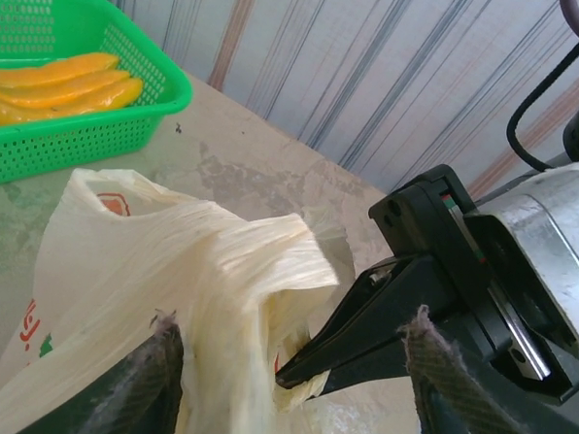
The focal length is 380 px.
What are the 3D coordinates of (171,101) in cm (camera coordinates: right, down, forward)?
(-14.4, -14.1, 45.6)

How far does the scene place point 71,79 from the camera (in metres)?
0.451

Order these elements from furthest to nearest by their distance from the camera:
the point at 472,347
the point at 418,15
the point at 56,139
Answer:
the point at 418,15 > the point at 56,139 > the point at 472,347

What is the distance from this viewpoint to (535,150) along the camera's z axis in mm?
625

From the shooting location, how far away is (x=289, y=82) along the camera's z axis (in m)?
0.682

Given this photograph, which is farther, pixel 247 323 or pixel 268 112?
pixel 268 112

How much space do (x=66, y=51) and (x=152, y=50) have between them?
0.485 feet

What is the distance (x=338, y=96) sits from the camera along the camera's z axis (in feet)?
2.199

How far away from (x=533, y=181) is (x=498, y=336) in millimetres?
70

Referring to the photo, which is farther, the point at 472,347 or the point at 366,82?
the point at 366,82

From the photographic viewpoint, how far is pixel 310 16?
60.7cm

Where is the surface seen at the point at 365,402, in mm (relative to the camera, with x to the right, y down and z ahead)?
(80, 195, 399)

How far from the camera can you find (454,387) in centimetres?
7.2

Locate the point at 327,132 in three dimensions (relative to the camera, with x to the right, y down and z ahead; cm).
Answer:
(7.3, -16.0, 71.7)

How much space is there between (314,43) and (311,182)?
23.8 centimetres

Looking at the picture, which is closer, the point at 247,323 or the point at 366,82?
the point at 247,323

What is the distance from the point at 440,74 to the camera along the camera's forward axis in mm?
601

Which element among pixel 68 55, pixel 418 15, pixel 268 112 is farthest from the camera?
pixel 268 112

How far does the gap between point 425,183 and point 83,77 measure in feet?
1.515

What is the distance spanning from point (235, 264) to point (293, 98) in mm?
630

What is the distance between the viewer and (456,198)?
0.151 metres

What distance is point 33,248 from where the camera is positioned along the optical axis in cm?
35.1

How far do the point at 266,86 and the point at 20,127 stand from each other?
0.463 meters
